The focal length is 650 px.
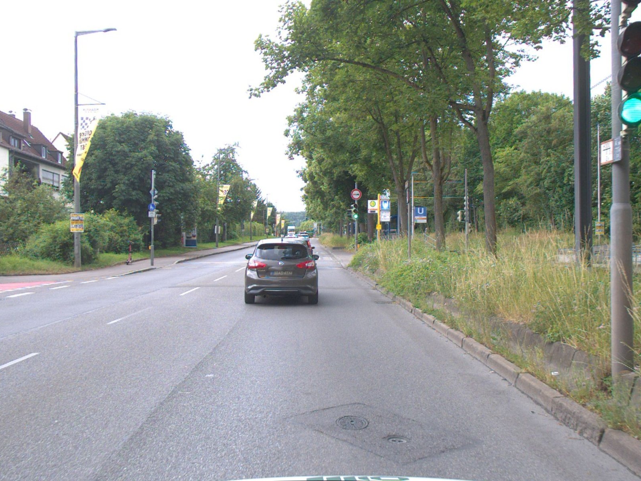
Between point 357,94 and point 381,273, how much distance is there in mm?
6063

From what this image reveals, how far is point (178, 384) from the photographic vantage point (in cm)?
683

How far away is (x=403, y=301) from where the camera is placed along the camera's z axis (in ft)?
50.7

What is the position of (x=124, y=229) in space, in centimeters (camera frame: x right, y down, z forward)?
(-1298, -67, 4284)

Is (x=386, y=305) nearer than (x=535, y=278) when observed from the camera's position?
No

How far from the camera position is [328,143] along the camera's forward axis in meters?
30.9

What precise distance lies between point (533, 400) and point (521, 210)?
56754 millimetres

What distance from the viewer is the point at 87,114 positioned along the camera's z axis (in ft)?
102

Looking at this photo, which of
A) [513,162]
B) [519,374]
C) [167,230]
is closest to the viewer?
[519,374]

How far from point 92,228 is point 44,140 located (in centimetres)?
3586

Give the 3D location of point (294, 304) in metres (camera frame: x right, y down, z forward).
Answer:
(-0.62, 1.47, 15.60)

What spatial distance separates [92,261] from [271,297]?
21.9 m

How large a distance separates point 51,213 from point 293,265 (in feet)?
90.2

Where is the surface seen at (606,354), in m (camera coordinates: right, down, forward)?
(2.69, 1.02, 6.07)

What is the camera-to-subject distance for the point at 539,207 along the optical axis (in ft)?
186

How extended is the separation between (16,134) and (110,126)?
1152cm

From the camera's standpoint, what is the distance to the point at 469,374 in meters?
7.39

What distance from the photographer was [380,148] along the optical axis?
31735mm

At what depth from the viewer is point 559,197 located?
160 feet

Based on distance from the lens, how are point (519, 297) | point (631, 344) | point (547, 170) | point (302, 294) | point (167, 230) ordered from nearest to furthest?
1. point (631, 344)
2. point (519, 297)
3. point (302, 294)
4. point (547, 170)
5. point (167, 230)

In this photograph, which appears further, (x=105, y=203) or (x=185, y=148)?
(x=185, y=148)

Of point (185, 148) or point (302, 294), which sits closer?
point (302, 294)

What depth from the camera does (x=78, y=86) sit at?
1230 inches
